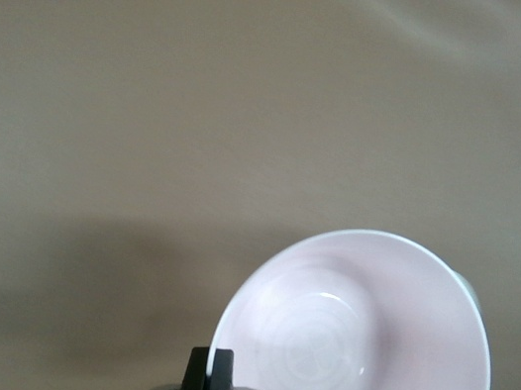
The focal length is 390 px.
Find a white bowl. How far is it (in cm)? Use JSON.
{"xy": [355, 326], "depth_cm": 19.0}
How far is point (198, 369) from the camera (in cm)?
14.3
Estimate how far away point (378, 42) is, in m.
0.344
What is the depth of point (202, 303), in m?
0.318
